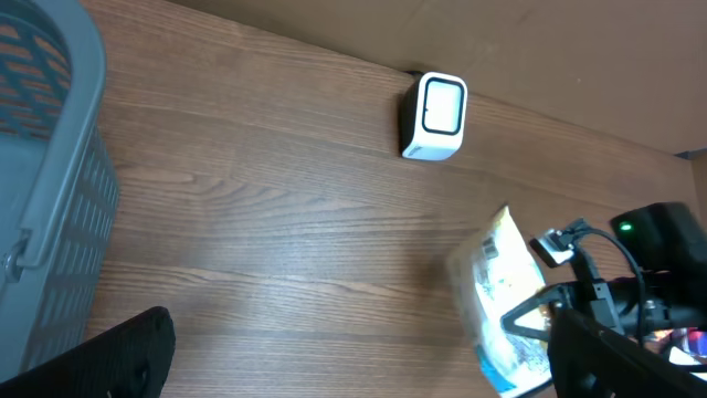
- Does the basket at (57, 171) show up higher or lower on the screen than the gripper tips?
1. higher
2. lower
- 1
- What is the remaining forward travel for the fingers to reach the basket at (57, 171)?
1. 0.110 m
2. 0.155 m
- 1
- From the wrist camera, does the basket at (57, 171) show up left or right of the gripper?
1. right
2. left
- 2
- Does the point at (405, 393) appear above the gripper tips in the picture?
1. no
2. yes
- 1
